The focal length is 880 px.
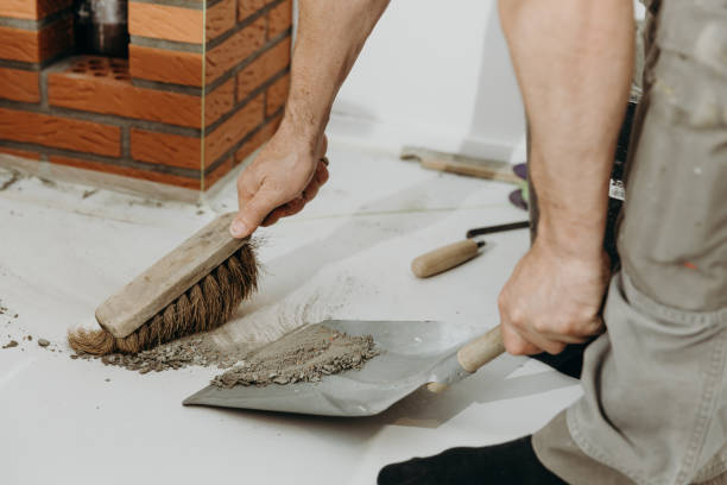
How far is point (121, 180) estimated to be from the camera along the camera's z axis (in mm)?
1971

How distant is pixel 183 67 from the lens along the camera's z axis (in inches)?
72.2

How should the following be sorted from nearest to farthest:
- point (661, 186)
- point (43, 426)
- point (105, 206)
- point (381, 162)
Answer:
point (661, 186), point (43, 426), point (105, 206), point (381, 162)

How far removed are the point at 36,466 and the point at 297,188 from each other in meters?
0.57

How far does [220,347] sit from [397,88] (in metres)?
1.03

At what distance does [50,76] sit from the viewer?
190 centimetres

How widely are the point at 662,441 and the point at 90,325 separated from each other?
926 millimetres

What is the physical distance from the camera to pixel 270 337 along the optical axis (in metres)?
1.51

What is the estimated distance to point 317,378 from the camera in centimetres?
129

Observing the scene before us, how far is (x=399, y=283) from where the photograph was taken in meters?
1.71

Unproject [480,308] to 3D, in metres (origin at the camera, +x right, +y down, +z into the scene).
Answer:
(0.22, 0.12, 1.65)

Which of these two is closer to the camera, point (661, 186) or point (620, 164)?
point (661, 186)

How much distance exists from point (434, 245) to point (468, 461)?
0.77 meters

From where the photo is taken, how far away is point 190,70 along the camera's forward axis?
183 centimetres

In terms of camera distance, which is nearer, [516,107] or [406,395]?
[406,395]

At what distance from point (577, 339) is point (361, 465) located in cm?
37

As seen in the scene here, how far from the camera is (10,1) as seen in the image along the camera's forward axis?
1.84 metres

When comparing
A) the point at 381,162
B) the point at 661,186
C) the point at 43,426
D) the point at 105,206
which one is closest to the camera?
the point at 661,186

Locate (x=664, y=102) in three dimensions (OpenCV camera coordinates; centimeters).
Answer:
(32, -15, 93)

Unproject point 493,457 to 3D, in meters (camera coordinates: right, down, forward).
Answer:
(0.17, 0.28, 1.14)

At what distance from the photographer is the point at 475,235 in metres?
1.91

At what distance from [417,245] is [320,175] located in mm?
421

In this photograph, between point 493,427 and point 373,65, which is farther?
point 373,65
